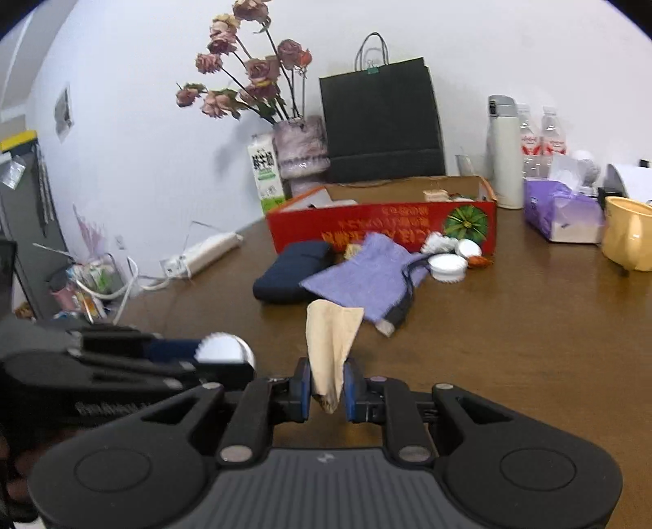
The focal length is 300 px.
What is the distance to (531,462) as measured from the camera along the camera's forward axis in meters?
0.045

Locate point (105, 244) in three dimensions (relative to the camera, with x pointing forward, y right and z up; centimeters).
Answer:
(144.8, -133.9, 29.1)

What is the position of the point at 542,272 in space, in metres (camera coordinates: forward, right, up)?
(0.279, 0.241, 0.023)

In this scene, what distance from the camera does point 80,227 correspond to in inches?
60.76

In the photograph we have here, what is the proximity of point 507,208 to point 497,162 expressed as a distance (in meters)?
0.093

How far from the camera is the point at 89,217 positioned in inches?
56.08

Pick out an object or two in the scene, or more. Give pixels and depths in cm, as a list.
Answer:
- red box (383,227): 37.5 cm
- crumpled beige tissue (332,346): 13.6 cm

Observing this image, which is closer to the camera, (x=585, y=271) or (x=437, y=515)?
(x=437, y=515)

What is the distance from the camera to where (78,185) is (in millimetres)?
1347

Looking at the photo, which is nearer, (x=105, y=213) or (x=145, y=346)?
(x=145, y=346)

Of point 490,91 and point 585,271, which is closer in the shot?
point 585,271

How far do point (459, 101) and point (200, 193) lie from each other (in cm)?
87.2

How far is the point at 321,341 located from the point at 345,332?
0.013 meters

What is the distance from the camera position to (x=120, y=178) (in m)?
1.126

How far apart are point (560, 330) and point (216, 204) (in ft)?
3.333

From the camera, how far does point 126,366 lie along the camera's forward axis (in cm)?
11.6

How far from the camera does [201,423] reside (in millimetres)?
67

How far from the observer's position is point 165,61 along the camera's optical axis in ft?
2.431
